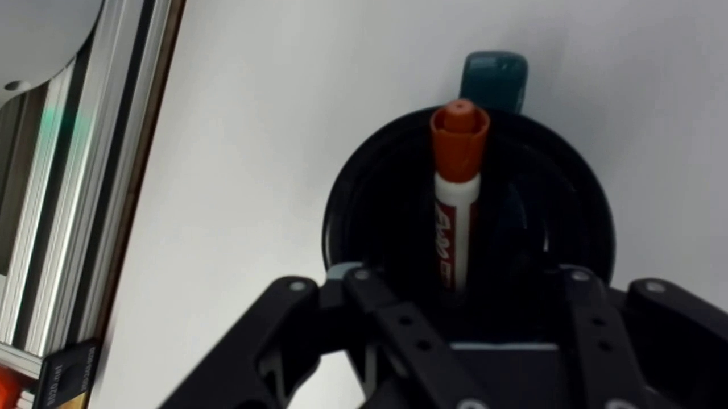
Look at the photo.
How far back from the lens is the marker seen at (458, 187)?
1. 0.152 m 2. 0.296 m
1
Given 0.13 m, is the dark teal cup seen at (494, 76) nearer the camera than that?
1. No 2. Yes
1
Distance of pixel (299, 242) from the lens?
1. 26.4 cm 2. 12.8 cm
1
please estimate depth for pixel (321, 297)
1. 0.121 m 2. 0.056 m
1
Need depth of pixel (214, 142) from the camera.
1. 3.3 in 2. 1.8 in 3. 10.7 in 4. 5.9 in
3
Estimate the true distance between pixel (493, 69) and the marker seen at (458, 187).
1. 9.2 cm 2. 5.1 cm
2
